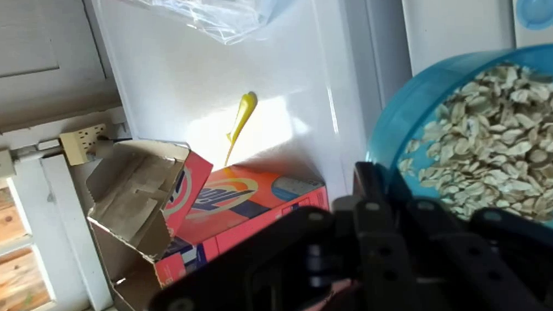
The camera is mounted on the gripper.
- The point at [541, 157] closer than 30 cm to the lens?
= Yes
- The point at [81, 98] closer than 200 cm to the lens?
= Yes
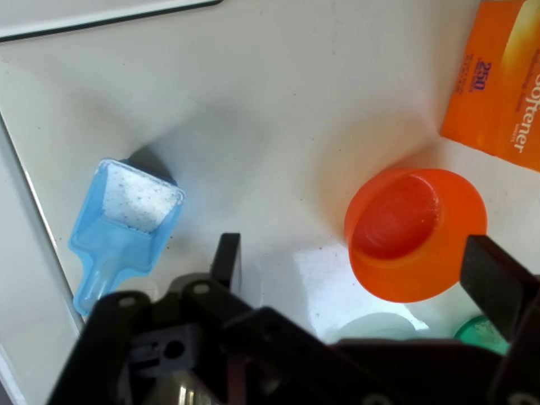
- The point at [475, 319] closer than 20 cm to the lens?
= No
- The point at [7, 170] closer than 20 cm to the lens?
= No
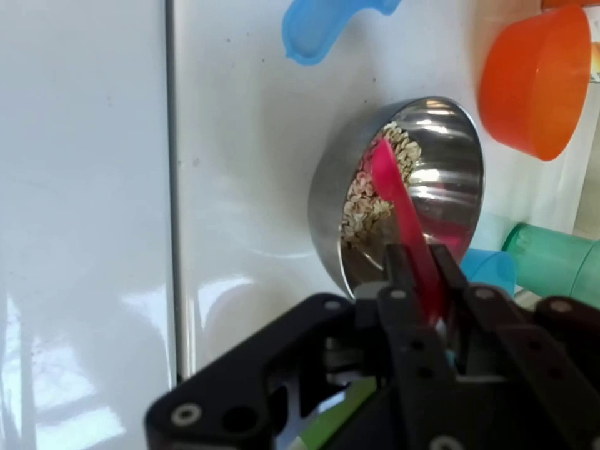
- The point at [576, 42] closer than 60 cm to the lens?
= Yes
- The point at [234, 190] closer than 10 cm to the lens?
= No
